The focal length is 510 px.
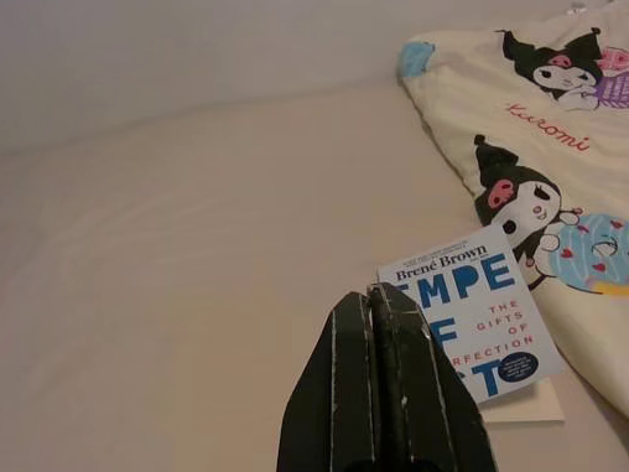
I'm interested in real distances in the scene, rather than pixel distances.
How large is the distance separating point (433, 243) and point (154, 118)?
0.634 metres

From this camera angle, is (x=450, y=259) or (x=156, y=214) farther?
(x=156, y=214)

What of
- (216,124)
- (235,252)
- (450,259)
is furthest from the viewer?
(216,124)

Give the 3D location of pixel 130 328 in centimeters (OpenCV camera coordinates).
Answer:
(-20.5, 10.5, 56.8)

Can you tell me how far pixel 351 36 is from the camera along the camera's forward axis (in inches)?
36.97

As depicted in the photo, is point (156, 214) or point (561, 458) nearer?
point (561, 458)

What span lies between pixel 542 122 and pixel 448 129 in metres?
0.133

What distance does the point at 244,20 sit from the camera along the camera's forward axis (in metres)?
0.896

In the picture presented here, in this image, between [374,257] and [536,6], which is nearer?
[374,257]

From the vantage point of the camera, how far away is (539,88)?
81.7 cm

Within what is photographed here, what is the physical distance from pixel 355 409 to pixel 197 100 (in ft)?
3.200

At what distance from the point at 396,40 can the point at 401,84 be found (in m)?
0.086

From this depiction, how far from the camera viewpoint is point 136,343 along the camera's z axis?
549mm

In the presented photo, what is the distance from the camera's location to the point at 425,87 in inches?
33.78

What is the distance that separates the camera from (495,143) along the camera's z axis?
2.188 ft

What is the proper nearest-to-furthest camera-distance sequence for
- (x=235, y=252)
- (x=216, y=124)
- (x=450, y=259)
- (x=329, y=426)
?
(x=329, y=426) < (x=450, y=259) < (x=235, y=252) < (x=216, y=124)

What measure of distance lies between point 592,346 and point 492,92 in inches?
18.73

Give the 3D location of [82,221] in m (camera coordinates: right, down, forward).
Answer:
(-0.353, -0.022, 0.782)

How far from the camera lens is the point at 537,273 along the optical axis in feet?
1.676

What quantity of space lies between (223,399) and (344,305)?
0.419 metres

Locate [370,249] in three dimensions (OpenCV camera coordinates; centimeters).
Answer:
(6.8, 1.7, 60.5)

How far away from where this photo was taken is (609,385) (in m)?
0.412

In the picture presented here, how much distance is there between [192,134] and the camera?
2.955 ft
